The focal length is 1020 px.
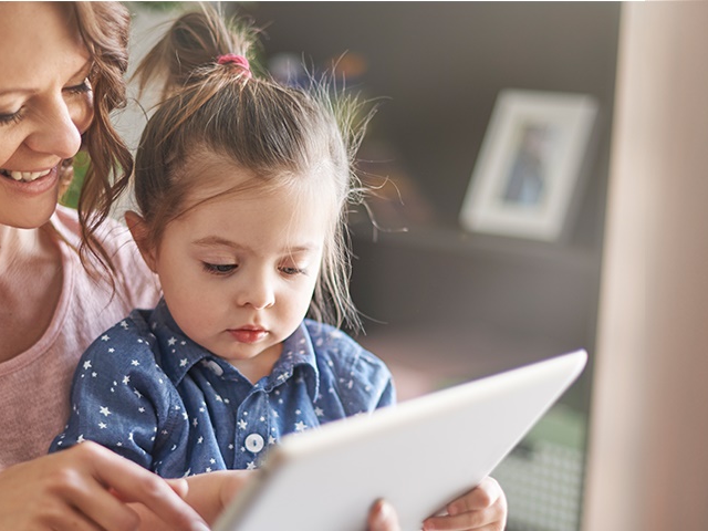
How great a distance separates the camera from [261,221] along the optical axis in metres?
0.83

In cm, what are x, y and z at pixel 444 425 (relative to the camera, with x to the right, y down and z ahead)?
(6, 10, 66)

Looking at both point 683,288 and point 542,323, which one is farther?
point 542,323

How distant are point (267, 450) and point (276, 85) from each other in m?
0.31

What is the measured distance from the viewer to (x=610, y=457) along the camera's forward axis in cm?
146

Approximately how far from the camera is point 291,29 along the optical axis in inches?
87.0

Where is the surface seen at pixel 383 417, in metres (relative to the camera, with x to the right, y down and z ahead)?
(0.02, 0.09, 0.60)

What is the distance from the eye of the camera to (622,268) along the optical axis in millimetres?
1397

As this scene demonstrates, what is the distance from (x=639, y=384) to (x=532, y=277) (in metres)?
0.86

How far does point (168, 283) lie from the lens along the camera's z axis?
87 cm

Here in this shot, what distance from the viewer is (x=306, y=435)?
55 cm

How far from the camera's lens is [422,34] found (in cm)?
226

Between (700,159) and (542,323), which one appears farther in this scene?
(542,323)

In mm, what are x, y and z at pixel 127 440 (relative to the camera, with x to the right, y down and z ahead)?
(-187, 145, 835)

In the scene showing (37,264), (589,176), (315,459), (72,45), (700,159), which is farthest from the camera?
(589,176)

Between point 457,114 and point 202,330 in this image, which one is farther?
point 457,114

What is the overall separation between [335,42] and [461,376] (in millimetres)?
776

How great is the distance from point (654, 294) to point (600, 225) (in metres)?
0.85

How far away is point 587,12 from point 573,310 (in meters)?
0.64

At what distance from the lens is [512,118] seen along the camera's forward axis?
2.28 m

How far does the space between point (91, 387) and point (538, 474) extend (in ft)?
5.03

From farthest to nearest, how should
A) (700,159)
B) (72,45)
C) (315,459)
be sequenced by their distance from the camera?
(700,159), (72,45), (315,459)

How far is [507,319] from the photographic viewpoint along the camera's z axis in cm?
227
